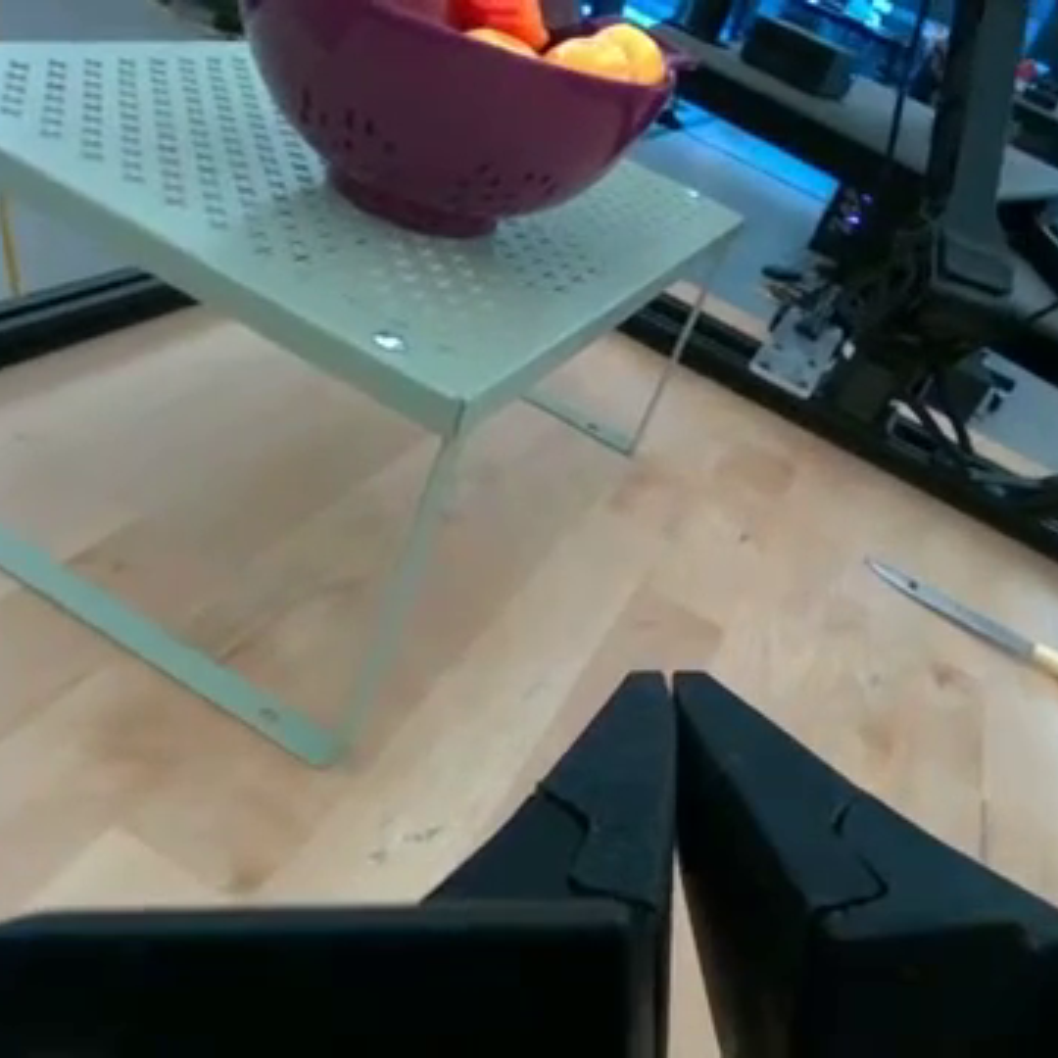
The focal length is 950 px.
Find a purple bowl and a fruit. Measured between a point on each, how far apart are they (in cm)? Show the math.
Purple bowl: pixel (465, 133), depth ≈ 27.2 cm
Fruit: pixel (583, 54), depth ≈ 28.5 cm
Difference in the image plane ≈ 4.5 cm
Depth difference = 28.5 − 27.2 = 1.3 cm
Distance = √(difference in the image plane² + depth difference²) = √(4.5² + 1.3²) = 4.7 cm
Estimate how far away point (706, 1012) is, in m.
0.304
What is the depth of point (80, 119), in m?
0.302
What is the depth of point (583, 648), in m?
0.425
